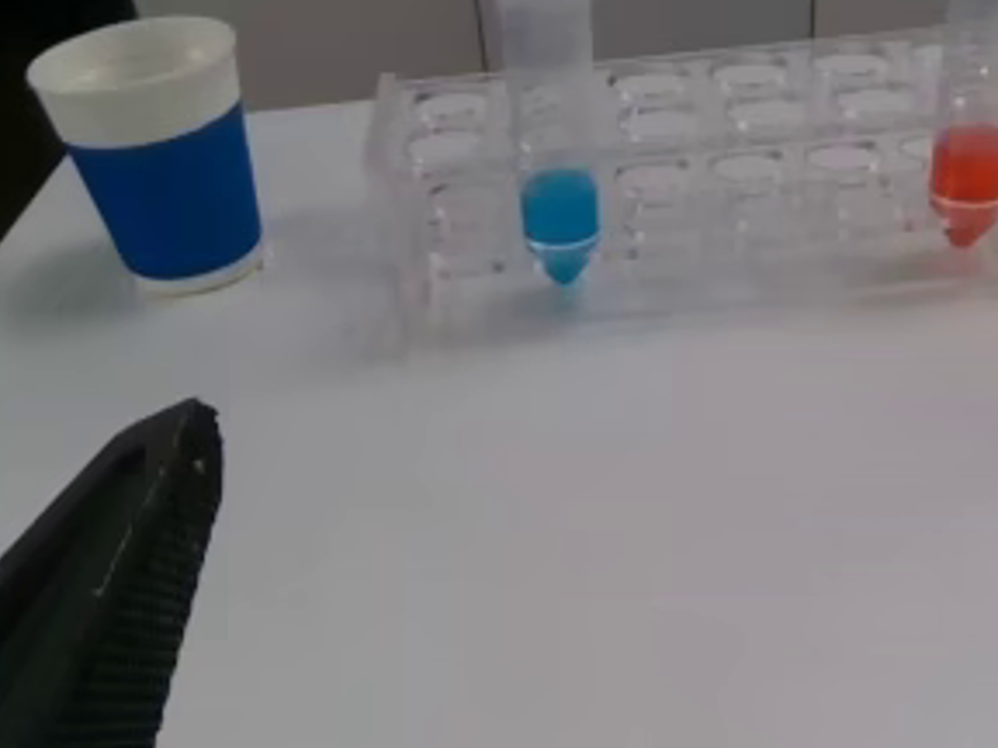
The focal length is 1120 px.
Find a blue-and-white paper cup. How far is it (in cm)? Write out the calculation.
Location: (150, 171)
Edges: (126, 21), (164, 288)
Size in pixels = sqrt((164 - 126)^2 + (288 - 21)^2) = 270 px
Physical size: about 10.7 cm
Distance = focal length * physical size / size in pixels = 1120 * 10.7 / 270 = 44.4 cm
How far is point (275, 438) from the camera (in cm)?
38.3
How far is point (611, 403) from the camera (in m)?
0.378
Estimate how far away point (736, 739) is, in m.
0.271
